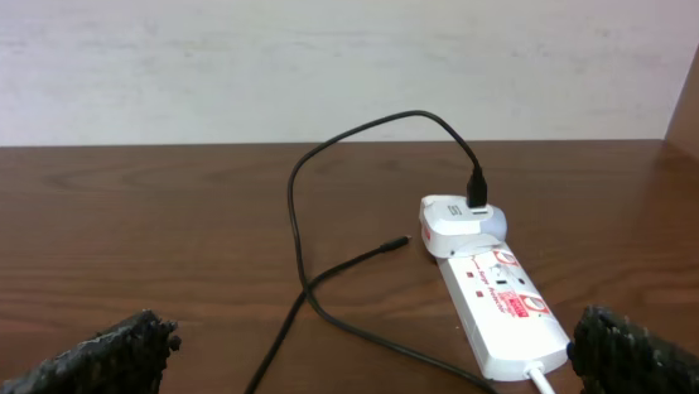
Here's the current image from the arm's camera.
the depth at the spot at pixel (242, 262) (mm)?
380 mm
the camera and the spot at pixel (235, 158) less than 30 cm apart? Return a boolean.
false
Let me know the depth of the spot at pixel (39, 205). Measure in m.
0.469 m
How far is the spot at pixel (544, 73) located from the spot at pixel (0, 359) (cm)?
67.1 cm
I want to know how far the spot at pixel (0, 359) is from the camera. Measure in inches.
11.5 in
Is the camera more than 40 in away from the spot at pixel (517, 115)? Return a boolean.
false
